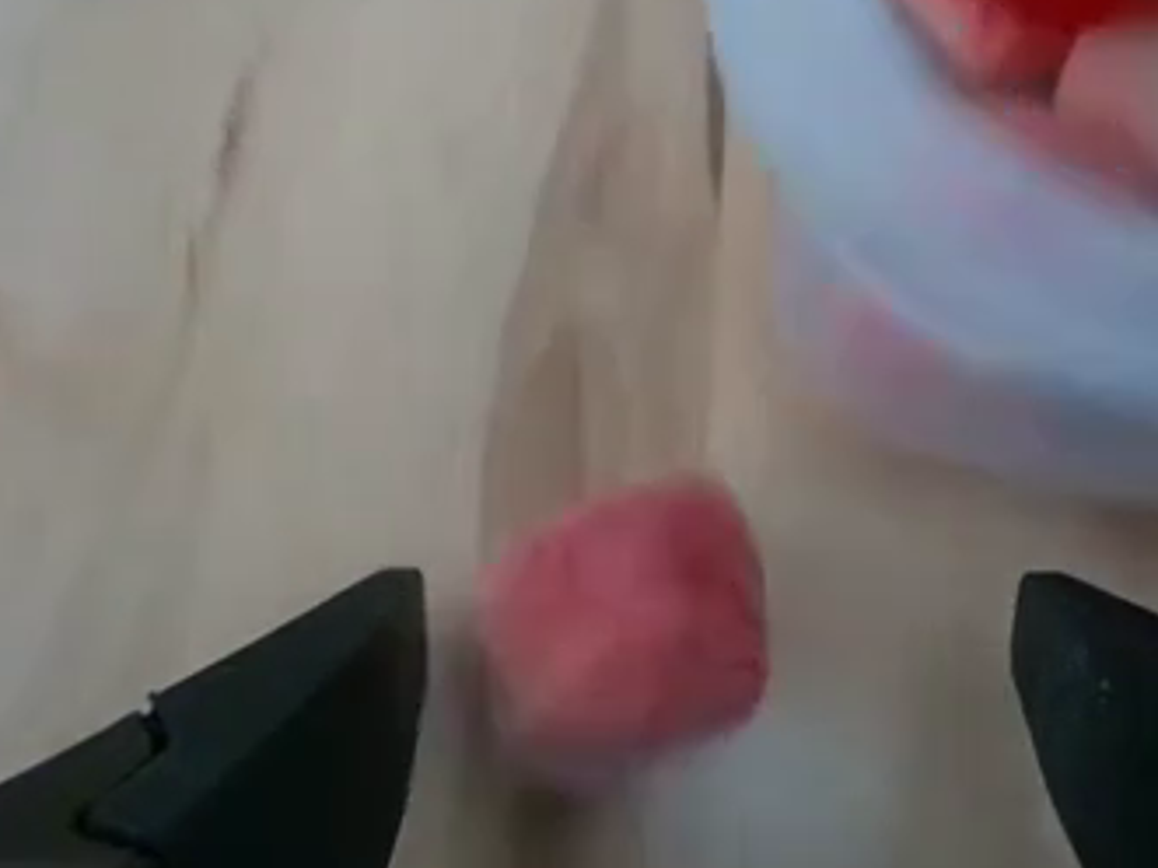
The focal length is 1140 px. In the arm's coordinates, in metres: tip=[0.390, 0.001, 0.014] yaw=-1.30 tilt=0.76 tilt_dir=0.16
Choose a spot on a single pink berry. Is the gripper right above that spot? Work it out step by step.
Single pink berry: at (620, 631)
Going straight down, the gripper lands at: (727, 619)
Gap right in the picture: about -0.012 m
Gap up in the picture: about -0.004 m
Picture right, in the arm's axes = (cos(yaw), sin(yaw)) = (cos(-1.30), sin(-1.30)) = (0.267, -0.964)
Picture up, in the arm's axes = (-sin(yaw), cos(yaw)) = (0.964, 0.267)
Move = gap right * picture right + gap up * picture up = -0.012 * (0.267, -0.964) + (-0.004) * (0.964, 0.267) = (-0.007, 0.011) m
Target = tip + move = (0.390, 0.001) + (-0.007, 0.011) = (0.383, 0.012) m
Distance to move = sqrt((-0.007)^2 + 0.011^2) = 0.013 m
Lined up (within 0.02 m)? 0.013 < 0.02, so yes
